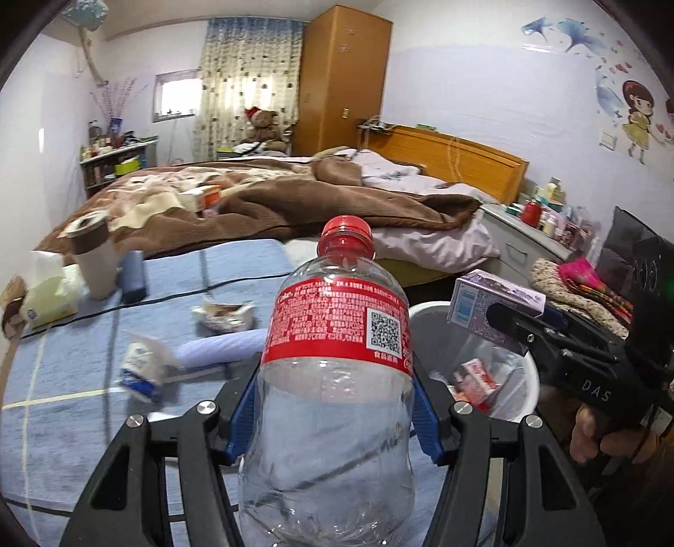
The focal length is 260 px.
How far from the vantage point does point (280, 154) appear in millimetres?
2102

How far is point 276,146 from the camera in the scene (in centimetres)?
219.1

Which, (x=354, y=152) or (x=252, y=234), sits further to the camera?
(x=354, y=152)

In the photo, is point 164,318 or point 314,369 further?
point 164,318

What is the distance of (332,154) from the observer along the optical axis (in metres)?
1.739

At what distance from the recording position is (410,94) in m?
1.498

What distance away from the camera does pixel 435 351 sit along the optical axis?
413 millimetres

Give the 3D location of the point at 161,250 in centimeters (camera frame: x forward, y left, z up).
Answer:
(51.8, 41.2, 9.5)

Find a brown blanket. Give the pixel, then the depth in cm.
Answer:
(295, 198), 72.6 cm

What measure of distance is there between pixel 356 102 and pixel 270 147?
3.040ft

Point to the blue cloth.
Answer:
[63, 421]

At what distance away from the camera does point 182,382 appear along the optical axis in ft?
0.774

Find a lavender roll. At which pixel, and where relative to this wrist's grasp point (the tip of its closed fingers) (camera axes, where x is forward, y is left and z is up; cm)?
(223,347), offset (12.7, 11.8, -2.7)

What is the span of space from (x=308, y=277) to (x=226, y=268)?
1.186 feet

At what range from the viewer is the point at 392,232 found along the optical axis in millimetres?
777

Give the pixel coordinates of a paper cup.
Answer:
(95, 257)

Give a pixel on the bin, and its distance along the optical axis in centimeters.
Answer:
[533,375], 28.3 centimeters

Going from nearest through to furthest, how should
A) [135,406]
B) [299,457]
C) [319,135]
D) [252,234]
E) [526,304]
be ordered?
[299,457], [526,304], [135,406], [252,234], [319,135]

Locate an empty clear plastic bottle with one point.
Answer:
[337, 379]

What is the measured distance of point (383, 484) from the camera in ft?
0.204

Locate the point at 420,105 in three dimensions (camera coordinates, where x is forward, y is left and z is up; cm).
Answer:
(145.6, -62.8, 134.5)

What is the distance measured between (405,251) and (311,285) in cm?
73.9

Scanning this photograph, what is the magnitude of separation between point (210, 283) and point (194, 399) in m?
0.202
